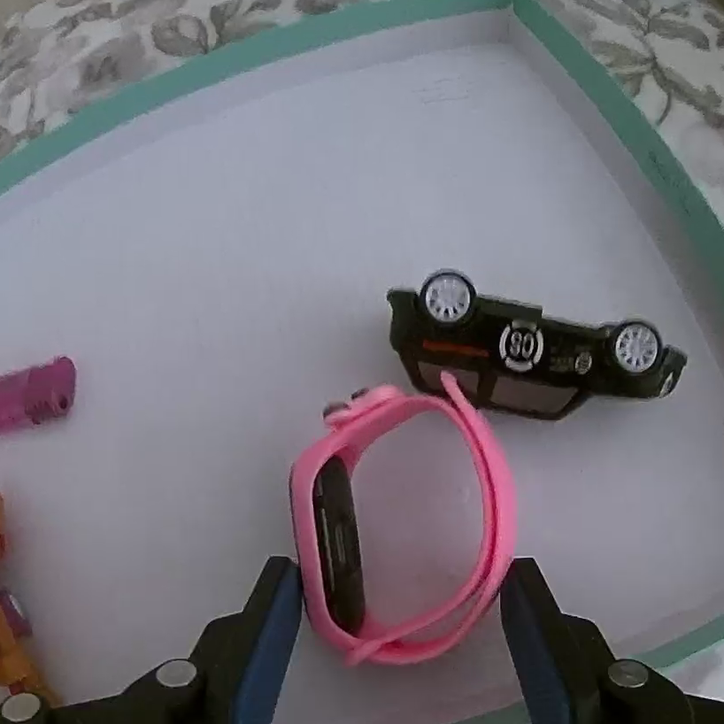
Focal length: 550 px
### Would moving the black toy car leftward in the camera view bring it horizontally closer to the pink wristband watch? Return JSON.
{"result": "yes"}

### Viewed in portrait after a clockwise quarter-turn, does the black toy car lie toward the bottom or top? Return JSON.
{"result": "bottom"}

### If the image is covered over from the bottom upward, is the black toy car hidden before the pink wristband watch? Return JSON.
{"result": "no"}

